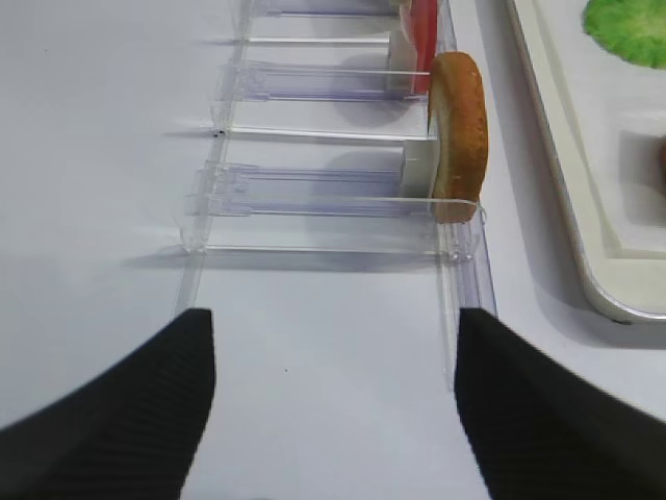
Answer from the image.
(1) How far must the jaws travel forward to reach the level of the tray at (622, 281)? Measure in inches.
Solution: 6.3
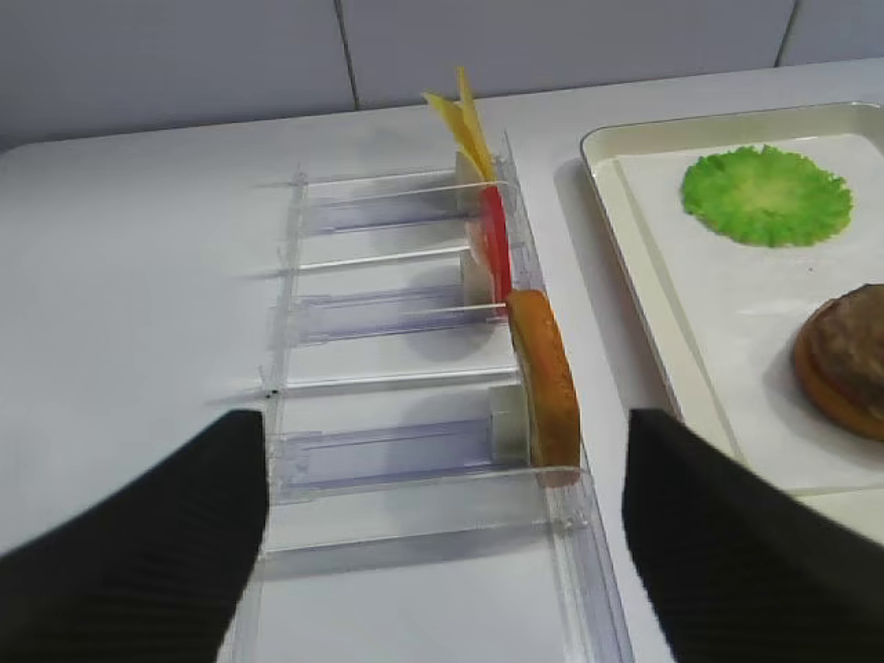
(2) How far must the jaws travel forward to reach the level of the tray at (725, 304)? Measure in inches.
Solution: 11.9
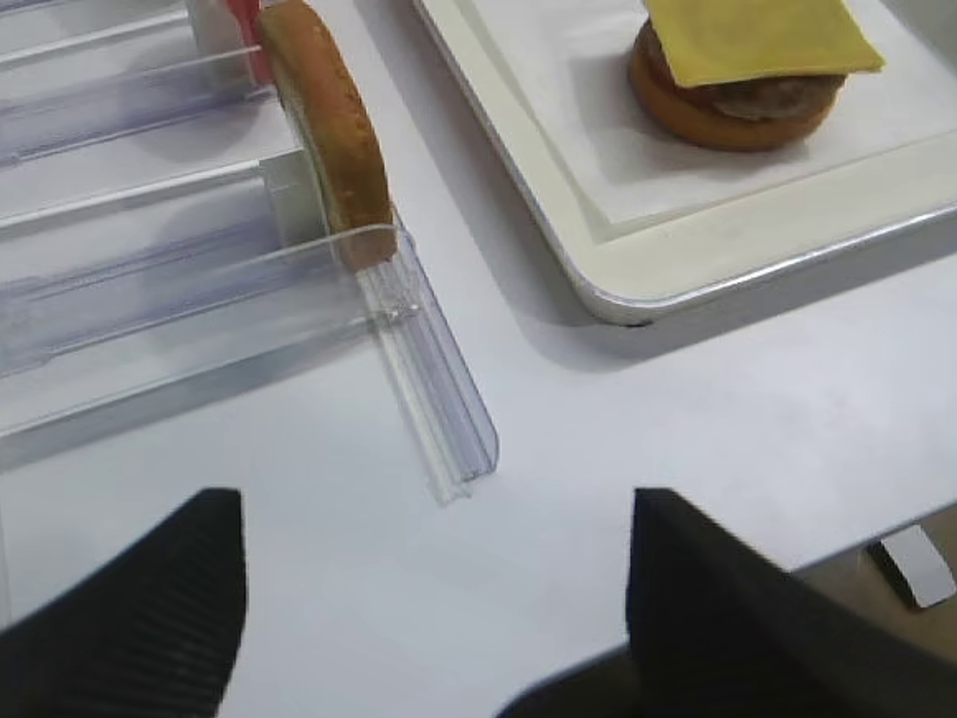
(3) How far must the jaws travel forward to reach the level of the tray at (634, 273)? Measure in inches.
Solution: 8.3
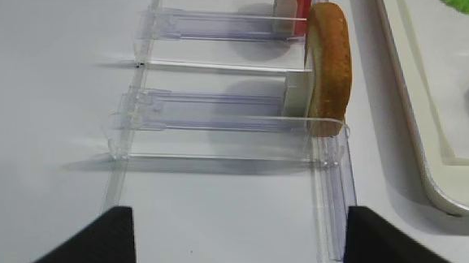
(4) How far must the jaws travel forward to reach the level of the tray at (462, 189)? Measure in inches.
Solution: 6.1
